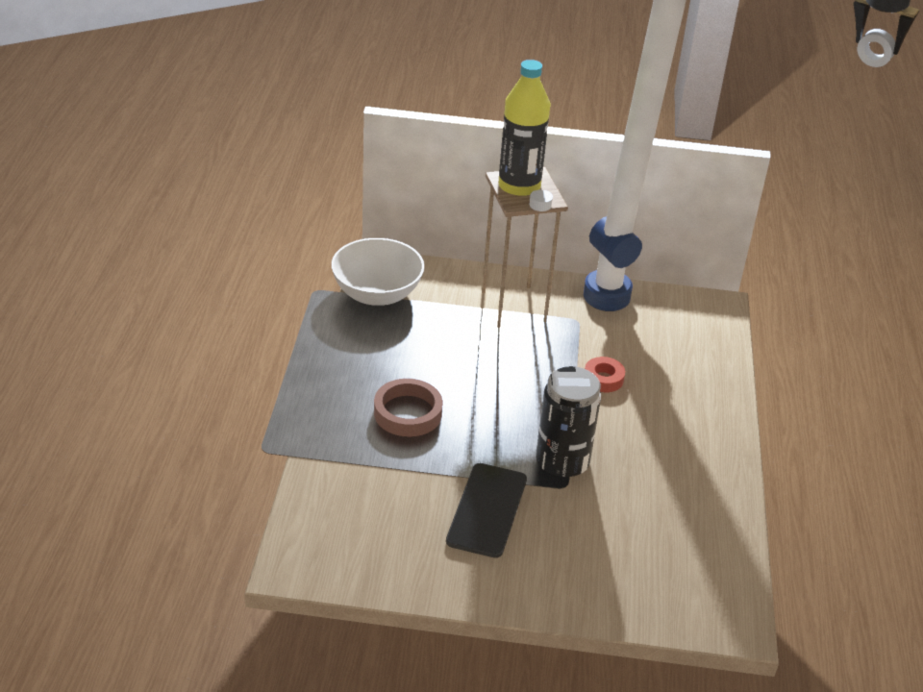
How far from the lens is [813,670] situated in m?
2.584

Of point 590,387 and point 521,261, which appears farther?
point 521,261

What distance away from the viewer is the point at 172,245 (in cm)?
353.6

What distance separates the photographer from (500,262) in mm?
2425

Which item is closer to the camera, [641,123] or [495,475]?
[495,475]

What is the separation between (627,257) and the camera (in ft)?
6.897

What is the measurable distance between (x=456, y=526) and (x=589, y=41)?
10.299 ft

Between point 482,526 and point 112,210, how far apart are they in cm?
220.1

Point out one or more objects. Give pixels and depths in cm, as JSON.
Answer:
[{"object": "cap", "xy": [540, 200], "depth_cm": 196.1}]

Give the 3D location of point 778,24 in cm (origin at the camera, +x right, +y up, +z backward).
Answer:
(113.5, 115.2, -478.7)

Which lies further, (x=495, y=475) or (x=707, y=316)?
(x=707, y=316)

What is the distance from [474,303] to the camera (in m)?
2.157

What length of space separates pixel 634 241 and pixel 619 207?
0.219 ft

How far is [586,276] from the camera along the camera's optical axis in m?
2.179

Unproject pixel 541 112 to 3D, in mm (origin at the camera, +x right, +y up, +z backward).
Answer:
(115, 334, -1916)

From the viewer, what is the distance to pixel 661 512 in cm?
182.1

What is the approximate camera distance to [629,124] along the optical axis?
197.9 cm

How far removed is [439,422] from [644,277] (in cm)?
64.3
